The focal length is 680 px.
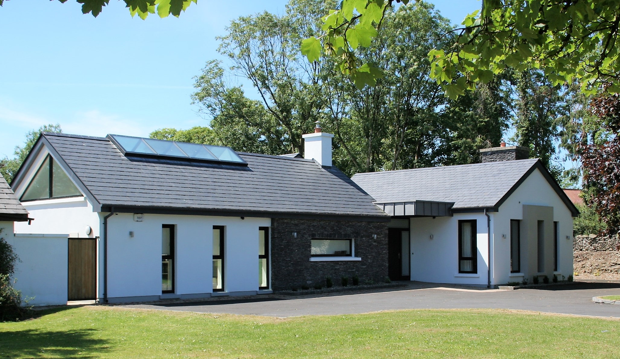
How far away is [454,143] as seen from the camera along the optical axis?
45.0 meters

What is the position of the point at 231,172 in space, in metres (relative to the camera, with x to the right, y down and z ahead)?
(-2.71, -0.25, 23.70)

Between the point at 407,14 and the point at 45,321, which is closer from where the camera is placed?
the point at 45,321

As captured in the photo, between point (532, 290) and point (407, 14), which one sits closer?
point (532, 290)

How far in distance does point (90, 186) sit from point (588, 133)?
2714 centimetres

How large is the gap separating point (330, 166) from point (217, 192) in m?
8.09

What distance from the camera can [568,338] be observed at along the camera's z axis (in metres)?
10.7

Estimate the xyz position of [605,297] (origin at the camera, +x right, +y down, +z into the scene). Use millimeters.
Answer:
(8179, 3260, 18645)

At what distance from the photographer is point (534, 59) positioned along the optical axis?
7.72m

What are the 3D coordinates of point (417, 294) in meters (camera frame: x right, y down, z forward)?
(3.40, 3.67, 21.50)

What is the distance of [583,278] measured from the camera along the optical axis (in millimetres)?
32305

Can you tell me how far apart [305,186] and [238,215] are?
4674mm

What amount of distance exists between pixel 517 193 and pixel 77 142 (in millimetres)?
16268

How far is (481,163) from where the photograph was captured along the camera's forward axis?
29.7m

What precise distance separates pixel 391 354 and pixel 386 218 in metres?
16.3

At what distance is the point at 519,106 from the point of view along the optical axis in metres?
45.3

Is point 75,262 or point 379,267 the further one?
point 379,267

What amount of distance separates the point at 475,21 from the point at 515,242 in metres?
21.3

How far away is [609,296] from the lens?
19620 mm

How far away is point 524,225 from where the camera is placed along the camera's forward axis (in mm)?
26640

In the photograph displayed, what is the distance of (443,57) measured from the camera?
683 cm

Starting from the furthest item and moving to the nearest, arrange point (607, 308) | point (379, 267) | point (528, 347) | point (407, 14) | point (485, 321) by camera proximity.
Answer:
1. point (407, 14)
2. point (379, 267)
3. point (607, 308)
4. point (485, 321)
5. point (528, 347)

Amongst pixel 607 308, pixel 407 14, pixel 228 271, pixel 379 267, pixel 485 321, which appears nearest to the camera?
pixel 485 321
